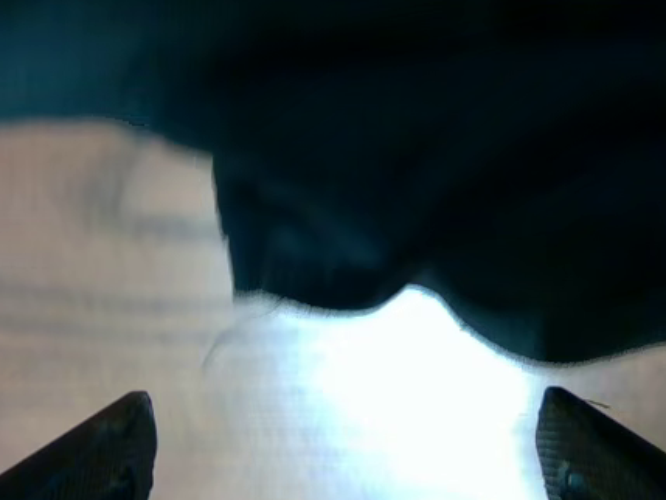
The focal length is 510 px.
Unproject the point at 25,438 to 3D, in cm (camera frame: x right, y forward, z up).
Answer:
(-11.9, 19.7, -7.3)

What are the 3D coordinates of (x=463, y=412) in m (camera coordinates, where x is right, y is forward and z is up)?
(0.038, 0.145, -0.047)

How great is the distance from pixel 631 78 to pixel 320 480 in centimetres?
14.7

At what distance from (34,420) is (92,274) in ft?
0.25

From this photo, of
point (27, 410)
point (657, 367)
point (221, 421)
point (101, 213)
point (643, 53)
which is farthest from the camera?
point (27, 410)

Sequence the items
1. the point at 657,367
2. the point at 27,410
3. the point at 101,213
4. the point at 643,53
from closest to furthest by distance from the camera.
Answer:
1. the point at 643,53
2. the point at 657,367
3. the point at 101,213
4. the point at 27,410

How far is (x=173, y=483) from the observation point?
18.7 cm

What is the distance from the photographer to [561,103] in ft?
0.34

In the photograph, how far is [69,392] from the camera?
0.591 feet

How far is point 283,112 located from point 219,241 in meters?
0.04

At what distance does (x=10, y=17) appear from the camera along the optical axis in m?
0.12

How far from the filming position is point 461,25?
104mm

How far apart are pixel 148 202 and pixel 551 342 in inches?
4.48

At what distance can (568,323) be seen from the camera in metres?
0.12

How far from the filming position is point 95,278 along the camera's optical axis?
0.513 ft

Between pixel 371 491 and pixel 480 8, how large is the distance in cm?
14.5

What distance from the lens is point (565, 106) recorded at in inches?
4.09

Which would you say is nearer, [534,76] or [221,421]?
[534,76]

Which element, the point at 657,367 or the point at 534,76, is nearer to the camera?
the point at 534,76

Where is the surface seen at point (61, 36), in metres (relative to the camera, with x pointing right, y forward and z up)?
(-0.067, 0.125, 0.053)

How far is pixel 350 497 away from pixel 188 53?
0.14 metres

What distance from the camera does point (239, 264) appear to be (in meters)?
0.14

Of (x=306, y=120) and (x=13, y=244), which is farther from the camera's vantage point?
(x=13, y=244)
